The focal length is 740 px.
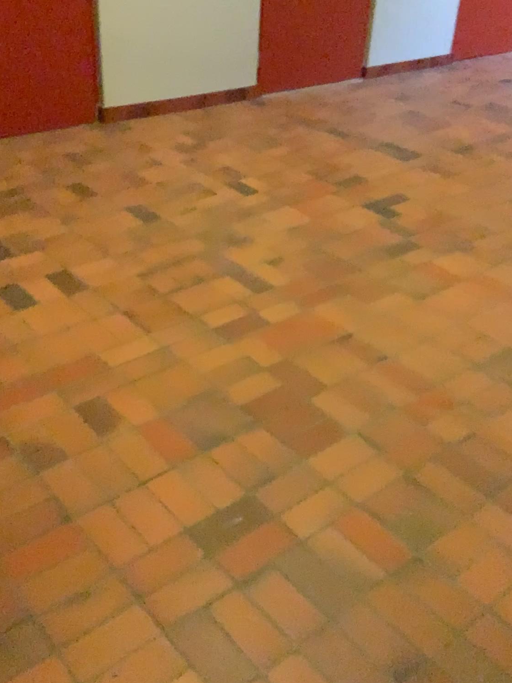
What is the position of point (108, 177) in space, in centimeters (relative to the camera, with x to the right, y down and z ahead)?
(-78, -87, 387)

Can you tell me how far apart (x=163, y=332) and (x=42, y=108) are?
7.80 ft

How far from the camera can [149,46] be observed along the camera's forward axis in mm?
4595

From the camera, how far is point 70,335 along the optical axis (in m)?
2.60

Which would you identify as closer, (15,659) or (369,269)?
(15,659)

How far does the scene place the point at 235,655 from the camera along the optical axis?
1.59 meters

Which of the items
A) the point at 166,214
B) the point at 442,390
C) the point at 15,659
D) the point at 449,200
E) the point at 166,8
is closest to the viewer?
the point at 15,659

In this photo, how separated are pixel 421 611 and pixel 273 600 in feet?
1.12

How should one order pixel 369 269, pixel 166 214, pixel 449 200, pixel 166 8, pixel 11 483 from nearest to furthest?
pixel 11 483
pixel 369 269
pixel 166 214
pixel 449 200
pixel 166 8

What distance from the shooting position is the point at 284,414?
229cm

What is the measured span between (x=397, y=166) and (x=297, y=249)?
136 cm

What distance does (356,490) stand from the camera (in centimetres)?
203

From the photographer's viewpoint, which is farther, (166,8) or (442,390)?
(166,8)

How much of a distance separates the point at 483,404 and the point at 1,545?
1.49m

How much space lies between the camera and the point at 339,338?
2.67 meters

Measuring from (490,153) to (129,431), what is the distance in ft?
10.9

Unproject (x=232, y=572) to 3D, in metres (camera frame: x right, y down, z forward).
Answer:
(-0.06, 0.55, 1.77)

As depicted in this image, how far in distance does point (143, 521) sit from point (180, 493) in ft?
0.45

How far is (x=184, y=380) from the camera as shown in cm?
241

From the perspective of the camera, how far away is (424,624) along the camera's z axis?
1.69 meters

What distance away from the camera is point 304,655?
5.27 ft

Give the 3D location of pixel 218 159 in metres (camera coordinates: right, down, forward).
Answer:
(-0.22, -1.05, 4.21)
